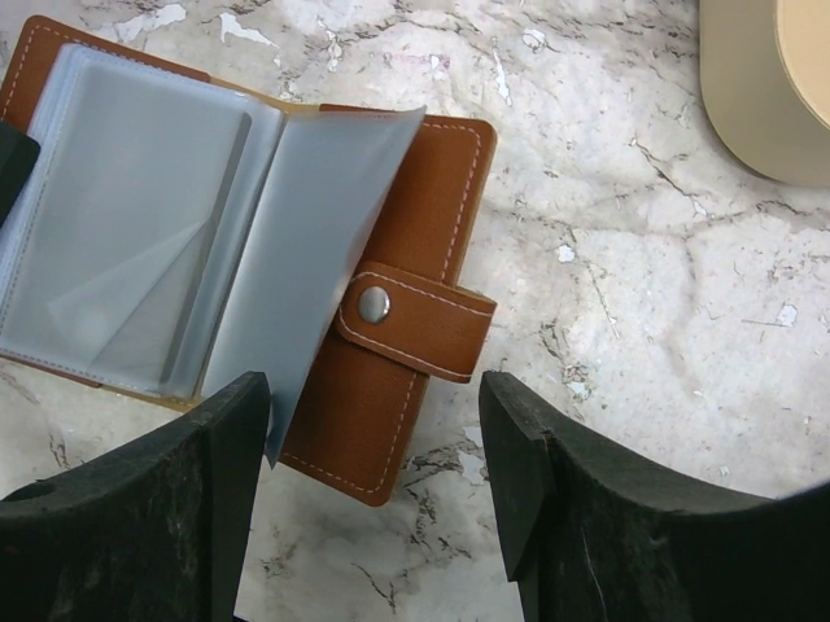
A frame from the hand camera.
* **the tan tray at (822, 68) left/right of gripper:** right
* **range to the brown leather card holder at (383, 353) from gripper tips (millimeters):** 10
